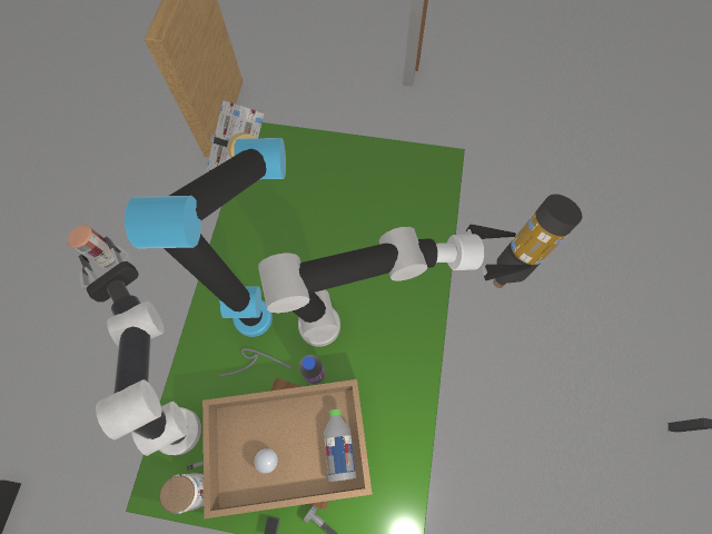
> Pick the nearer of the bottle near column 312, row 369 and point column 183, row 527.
In the comparison between the bottle near column 312, row 369 and point column 183, row 527, the closer to the camera is the bottle near column 312, row 369.
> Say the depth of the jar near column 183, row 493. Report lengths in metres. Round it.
From the lens, the jar near column 183, row 493 is about 1.1 m away.
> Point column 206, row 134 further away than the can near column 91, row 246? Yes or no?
yes
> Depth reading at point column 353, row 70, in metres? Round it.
Looking through the camera, point column 353, row 70 is about 2.8 m away.
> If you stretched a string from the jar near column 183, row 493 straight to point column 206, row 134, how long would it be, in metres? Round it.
The real-world distance between the jar near column 183, row 493 and point column 206, row 134 is approximately 1.8 m.
